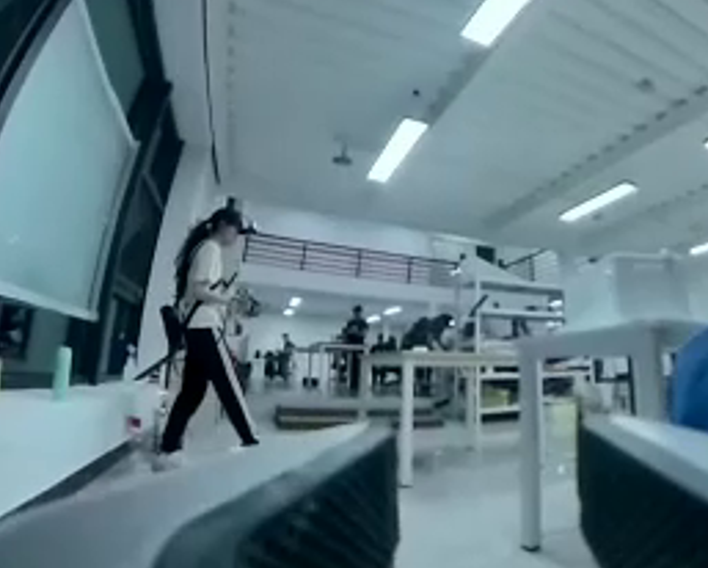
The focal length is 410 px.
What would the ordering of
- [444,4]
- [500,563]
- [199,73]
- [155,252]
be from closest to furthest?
1. [500,563]
2. [444,4]
3. [199,73]
4. [155,252]

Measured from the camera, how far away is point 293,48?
2.85 m

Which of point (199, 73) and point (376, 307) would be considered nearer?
point (199, 73)

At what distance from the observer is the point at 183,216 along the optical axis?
375.5 cm

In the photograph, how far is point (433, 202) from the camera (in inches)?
204.70

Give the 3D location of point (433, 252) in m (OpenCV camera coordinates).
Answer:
(1.118, -0.440, 5.826)

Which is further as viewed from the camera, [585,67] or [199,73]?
[199,73]

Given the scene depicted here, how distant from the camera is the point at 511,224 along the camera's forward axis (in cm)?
496.3

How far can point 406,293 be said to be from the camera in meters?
5.60

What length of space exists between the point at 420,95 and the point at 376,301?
3.01m

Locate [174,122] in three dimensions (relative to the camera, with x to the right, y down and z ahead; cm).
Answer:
(-165.0, -136.6, 358.2)

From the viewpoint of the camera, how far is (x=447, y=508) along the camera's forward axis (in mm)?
1814

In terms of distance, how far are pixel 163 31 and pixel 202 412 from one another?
281.5 cm

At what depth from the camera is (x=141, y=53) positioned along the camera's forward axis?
2.56 m

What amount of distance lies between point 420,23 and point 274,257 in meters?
3.81

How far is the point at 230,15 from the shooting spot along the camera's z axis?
2.60 meters

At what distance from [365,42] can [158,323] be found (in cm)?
276.0

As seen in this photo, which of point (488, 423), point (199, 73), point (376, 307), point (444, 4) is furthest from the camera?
point (376, 307)

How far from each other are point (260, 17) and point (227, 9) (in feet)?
0.76

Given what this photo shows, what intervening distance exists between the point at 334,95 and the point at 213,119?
113.4 centimetres

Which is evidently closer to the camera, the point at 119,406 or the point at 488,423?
the point at 119,406

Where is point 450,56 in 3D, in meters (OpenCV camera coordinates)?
(0.637, -1.657, 2.684)

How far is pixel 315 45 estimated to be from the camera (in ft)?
9.20
